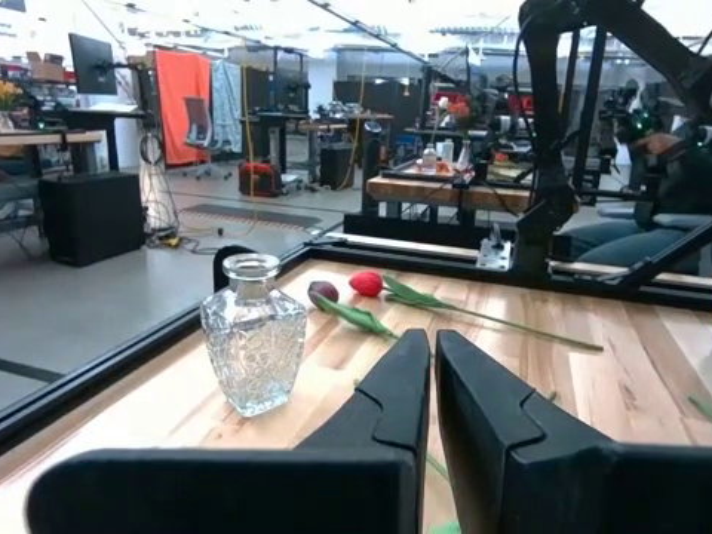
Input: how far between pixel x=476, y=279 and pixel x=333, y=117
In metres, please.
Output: Best guess: 4.359 metres.
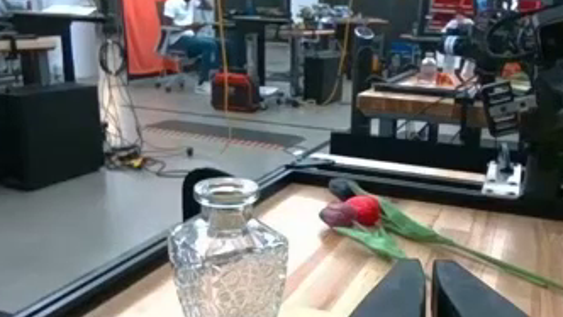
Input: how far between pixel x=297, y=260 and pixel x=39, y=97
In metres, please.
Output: Best guess: 3.320 metres.
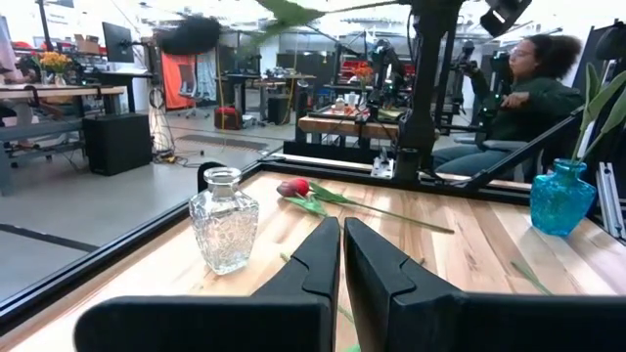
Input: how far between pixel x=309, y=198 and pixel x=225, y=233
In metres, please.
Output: Best guess: 0.298 metres.
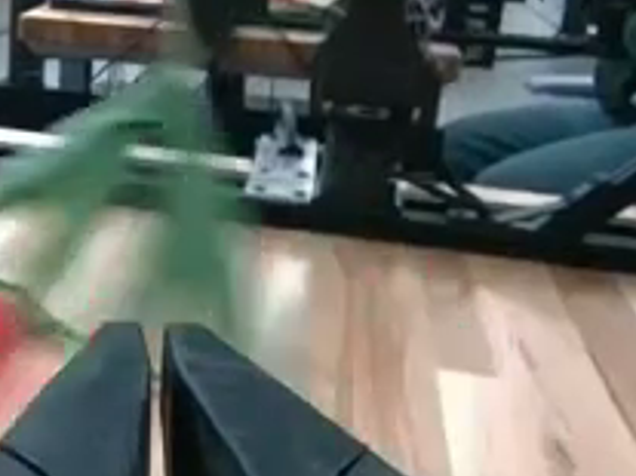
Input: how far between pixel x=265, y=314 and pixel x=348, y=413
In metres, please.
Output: Best guess: 0.116 metres.
